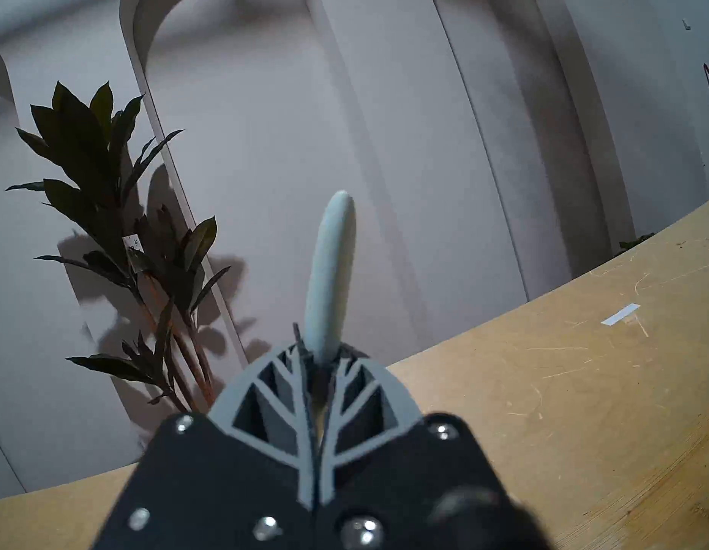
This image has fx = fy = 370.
Q1. In terms of distance from the camera, does the knife at x=330, y=273 exceed the surface at x=11, y=458? Yes or no?
A1. no

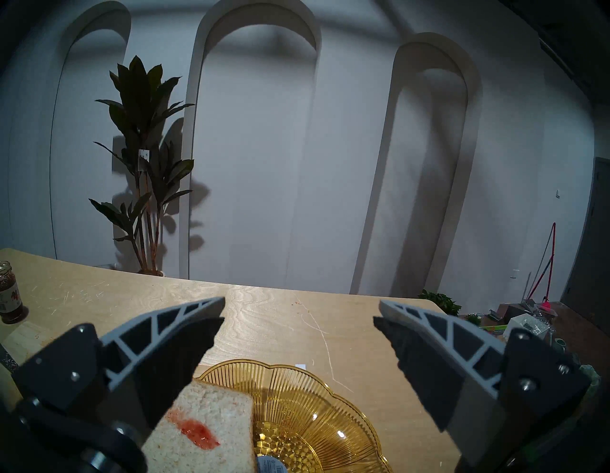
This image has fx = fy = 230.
Q2. In terms of distance from the camera, does the bread at x=210, y=429 exceed the surface at x=439, y=153? Yes or no?
A2. no

